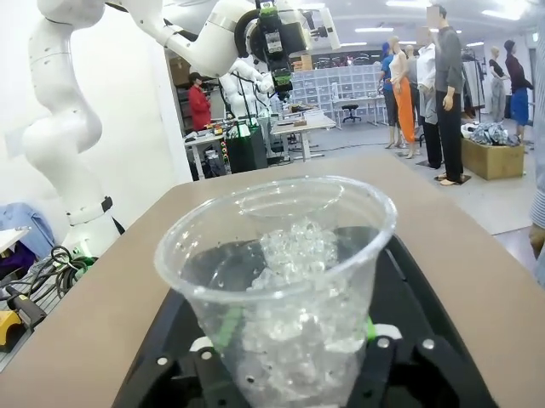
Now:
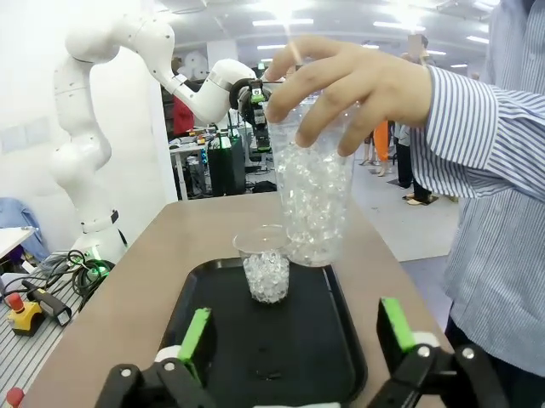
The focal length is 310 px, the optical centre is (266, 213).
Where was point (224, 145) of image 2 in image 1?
[242, 134]
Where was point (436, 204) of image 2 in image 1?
[469, 184]
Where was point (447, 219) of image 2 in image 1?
[483, 198]
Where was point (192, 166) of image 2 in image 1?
[212, 159]
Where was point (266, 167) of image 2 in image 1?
[290, 158]
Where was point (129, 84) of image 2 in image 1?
[132, 70]
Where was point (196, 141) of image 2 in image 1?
[213, 132]
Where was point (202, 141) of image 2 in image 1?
[219, 131]
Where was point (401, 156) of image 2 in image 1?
[429, 136]
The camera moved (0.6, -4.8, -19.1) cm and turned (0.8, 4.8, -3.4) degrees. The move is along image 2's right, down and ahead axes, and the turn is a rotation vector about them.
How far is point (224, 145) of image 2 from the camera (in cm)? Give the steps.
Same point in image 1: (242, 134)
Lens distortion: small
With the camera's turn undone = (242, 134) rotated by (-0.8, -4.8, 3.4) degrees = (220, 136)
Disparity in y = 136 − 145 = -9 px, too small to triangulate
Depth by eye ≈ 296.3 cm
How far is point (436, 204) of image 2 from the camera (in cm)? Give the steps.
Same point in image 1: (469, 184)
Lens distortion: too large to triangulate
Depth by eye ≈ 311.6 cm
